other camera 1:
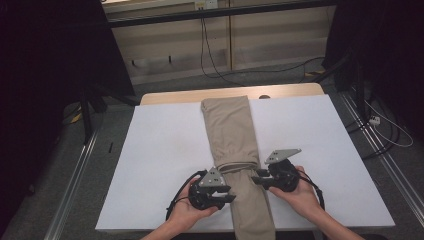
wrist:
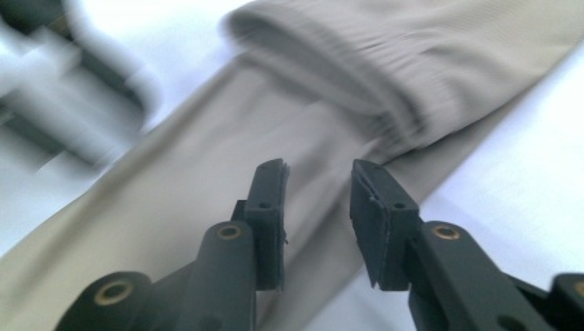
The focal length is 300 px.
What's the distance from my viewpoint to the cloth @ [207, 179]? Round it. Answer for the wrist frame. around 0.13 m
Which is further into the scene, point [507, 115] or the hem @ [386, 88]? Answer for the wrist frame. point [507, 115]
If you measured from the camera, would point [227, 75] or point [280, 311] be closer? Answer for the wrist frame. point [280, 311]
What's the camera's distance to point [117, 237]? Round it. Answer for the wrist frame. around 0.12 m
